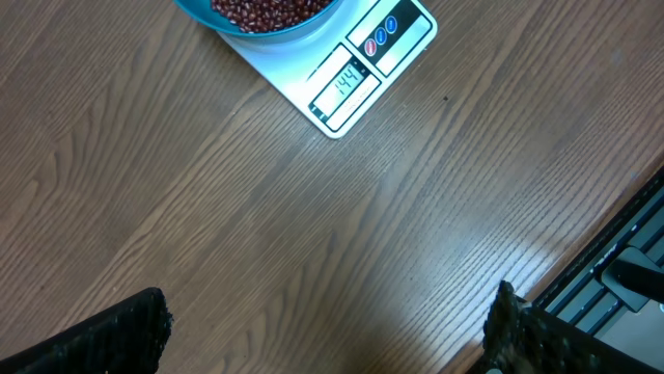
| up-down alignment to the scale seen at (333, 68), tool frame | 33 millimetres up |
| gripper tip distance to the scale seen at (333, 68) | 276 millimetres |
